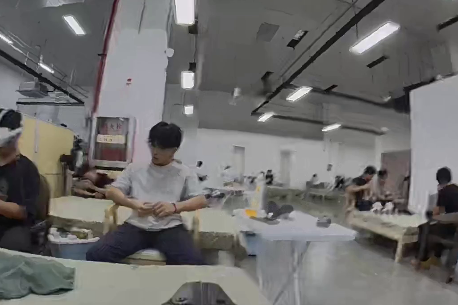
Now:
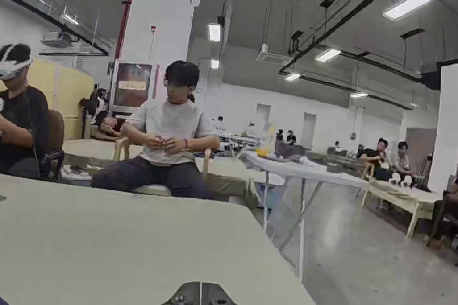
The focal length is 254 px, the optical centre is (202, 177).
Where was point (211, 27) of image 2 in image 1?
[184, 74]
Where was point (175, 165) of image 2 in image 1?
[165, 229]
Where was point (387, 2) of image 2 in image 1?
[353, 37]
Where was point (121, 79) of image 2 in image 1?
[99, 133]
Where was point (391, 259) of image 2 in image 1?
[382, 288]
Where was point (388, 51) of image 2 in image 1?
[355, 82]
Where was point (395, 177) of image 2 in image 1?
[376, 206]
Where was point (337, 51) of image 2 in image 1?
[308, 88]
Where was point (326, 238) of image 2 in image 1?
[318, 279]
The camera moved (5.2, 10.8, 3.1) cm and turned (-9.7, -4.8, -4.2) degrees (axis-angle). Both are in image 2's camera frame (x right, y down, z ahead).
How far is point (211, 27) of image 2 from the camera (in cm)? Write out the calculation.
In image 1: (184, 74)
Lens distortion: too large to triangulate
Estimated depth ≈ 582.2 cm
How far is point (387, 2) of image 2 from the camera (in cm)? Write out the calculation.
In image 1: (353, 37)
Lens distortion: too large to triangulate
Estimated depth ≈ 454.6 cm
